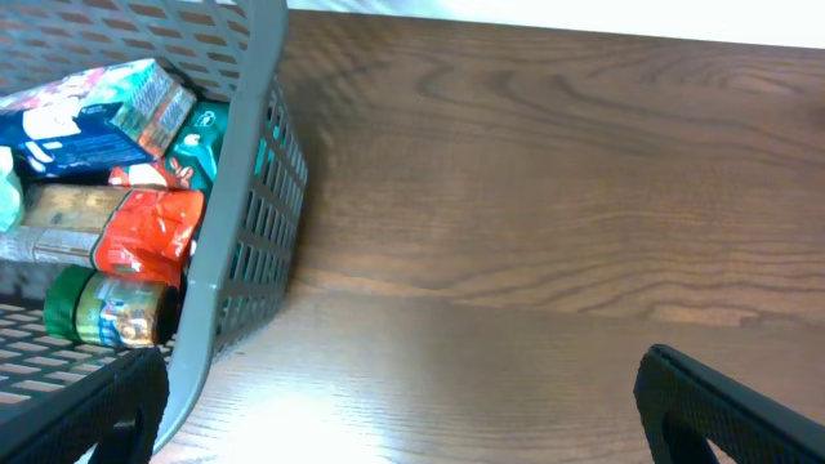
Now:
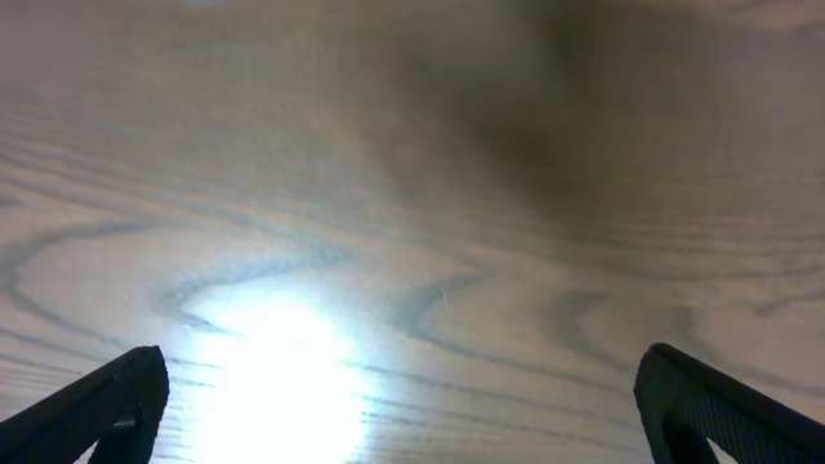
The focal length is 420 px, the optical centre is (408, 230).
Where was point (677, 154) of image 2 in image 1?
[518, 388]
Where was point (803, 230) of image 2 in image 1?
[600, 426]
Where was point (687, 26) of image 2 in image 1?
[514, 314]
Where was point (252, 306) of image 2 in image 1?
out of view
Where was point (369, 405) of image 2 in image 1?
out of view
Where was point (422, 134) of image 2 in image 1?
[372, 391]
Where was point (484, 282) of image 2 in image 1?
out of view
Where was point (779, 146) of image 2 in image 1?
[577, 377]
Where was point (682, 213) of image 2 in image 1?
[525, 423]
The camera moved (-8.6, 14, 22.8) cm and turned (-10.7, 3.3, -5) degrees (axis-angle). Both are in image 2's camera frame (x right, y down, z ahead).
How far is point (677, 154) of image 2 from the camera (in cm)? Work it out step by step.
In image 1: (518, 388)
Lens distortion: small
Corrected for the turn = (518, 388) rotated by (10.7, -3.3, 5) degrees = (478, 309)
Disparity in x = 478 - 677 = -199 px
Pixels from centre = 478 - 408 = 70 px
Depth = (focal length · move right - pixels from centre · move ahead) / disparity = (420 · (-8.6) - 70 · 22.8) / (-199) = (-3612 - 1596) / (-199) = -5208 / (-199) = 26.2 cm
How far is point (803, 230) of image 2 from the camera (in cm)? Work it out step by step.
In image 1: (600, 426)
Lens distortion: small
Corrected for the turn = (600, 426) rotated by (10.7, -3.3, 5) degrees = (547, 347)
Disparity in x = 547 - 803 = -256 px
Pixels from centre = 547 - 408 = 139 px
Depth = (focal length · move right - pixels from centre · move ahead) / disparity = (420 · (-8.6) - 139 · 22.8) / (-256) = (-3612 - 3169.2) / (-256) = -6781.2 / (-256) = 26.5 cm
